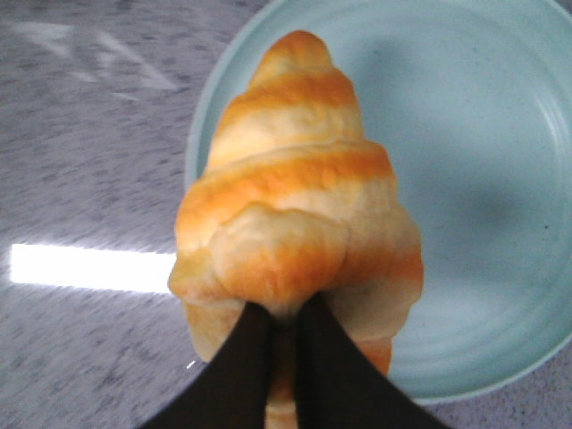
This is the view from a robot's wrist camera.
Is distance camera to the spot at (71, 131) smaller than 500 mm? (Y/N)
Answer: Y
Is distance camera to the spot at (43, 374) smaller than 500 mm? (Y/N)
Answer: Y
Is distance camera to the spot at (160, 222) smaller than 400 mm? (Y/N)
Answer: Y
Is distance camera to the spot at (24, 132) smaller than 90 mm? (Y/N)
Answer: N
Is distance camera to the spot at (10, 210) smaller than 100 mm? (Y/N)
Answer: N
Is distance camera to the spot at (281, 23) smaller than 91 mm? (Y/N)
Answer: N
